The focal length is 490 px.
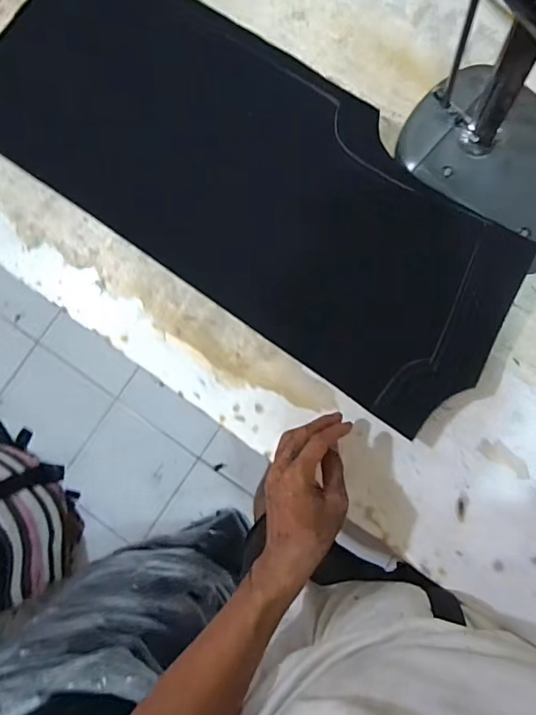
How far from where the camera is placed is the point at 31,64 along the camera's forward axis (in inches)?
25.64

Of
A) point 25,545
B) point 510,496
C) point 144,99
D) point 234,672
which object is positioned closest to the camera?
point 234,672

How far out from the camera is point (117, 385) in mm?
1568

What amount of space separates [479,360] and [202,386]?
0.336m

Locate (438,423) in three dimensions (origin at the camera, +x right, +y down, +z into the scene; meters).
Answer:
(0.208, 0.077, 0.568)

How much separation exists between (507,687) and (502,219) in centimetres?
47.0

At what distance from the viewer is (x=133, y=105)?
0.624 meters

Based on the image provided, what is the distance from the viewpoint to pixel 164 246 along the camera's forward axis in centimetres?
64.8

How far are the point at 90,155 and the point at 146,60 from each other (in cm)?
13.9

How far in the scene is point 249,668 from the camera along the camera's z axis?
0.446 m

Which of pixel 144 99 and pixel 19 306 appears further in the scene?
pixel 19 306

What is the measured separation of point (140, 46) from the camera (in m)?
0.608

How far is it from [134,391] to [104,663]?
79.2 centimetres

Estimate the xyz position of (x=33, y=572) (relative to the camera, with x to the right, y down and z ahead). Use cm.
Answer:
(-57.0, 53.3, 142.6)

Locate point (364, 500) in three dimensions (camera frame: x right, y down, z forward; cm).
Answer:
(12.0, 16.6, 59.0)

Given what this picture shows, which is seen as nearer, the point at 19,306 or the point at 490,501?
the point at 490,501

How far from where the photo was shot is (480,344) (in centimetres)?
52.4

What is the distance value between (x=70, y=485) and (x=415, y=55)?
56.96 inches

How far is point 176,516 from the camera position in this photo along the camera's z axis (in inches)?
59.54

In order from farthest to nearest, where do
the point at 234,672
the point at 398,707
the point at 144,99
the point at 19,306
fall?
the point at 19,306 → the point at 144,99 → the point at 234,672 → the point at 398,707

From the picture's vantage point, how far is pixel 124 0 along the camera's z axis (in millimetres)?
616

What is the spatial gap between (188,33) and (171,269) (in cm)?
28.9

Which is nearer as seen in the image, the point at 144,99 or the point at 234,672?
the point at 234,672
